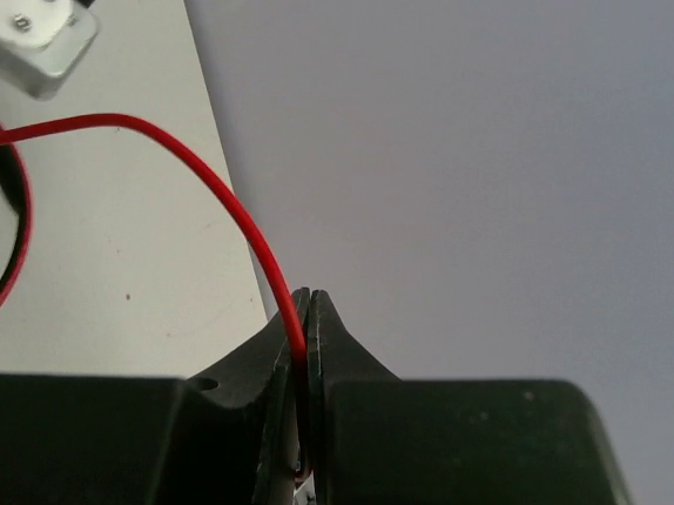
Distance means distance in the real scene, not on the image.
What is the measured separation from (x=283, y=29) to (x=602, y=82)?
39.6 centimetres

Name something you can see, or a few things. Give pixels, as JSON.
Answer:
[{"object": "thin red cable", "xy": [200, 166]}]

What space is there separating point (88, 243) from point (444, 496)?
0.563 metres

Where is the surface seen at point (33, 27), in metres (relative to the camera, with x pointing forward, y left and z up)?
(0.182, 0.124, 0.092)

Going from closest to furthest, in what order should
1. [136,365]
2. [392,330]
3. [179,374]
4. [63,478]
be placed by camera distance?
[63,478] → [136,365] → [179,374] → [392,330]

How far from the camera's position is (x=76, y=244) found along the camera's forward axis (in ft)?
1.645

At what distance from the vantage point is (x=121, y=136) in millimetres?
565

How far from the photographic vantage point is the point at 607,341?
1.625 ft

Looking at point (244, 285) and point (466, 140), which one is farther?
point (244, 285)

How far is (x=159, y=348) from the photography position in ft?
1.867

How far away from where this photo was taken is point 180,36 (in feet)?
2.174

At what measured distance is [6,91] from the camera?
1.519 ft

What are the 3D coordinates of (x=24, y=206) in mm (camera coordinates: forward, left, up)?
(287, 200, 30)

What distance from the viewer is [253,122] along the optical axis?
677 mm

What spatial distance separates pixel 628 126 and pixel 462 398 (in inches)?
20.18

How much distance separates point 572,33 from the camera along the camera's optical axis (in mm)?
452

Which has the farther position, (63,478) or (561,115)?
(561,115)

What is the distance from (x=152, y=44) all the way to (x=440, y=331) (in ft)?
1.801
